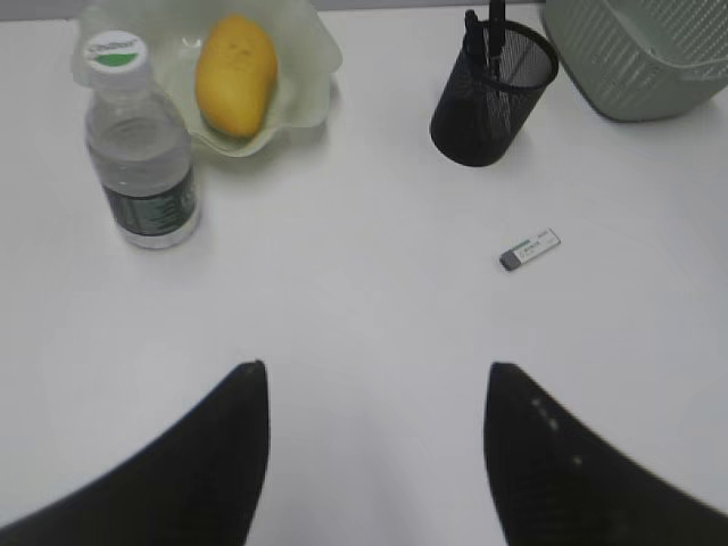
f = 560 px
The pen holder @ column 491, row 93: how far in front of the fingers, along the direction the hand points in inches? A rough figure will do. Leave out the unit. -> 14
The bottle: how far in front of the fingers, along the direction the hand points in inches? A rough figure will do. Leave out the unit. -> 9
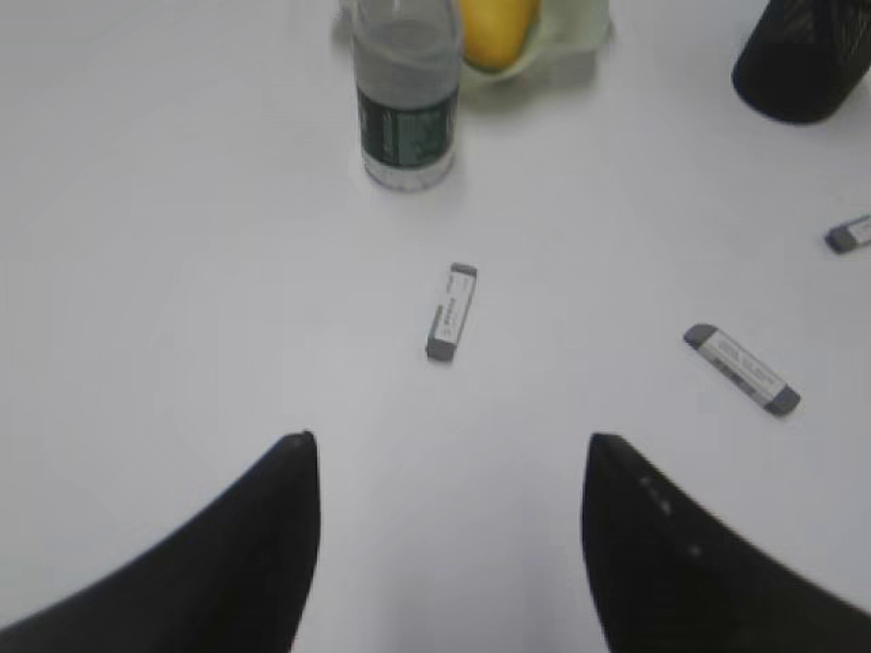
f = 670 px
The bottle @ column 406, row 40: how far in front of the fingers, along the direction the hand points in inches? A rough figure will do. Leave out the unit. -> 10
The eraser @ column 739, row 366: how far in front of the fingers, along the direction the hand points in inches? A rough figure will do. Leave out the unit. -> 9
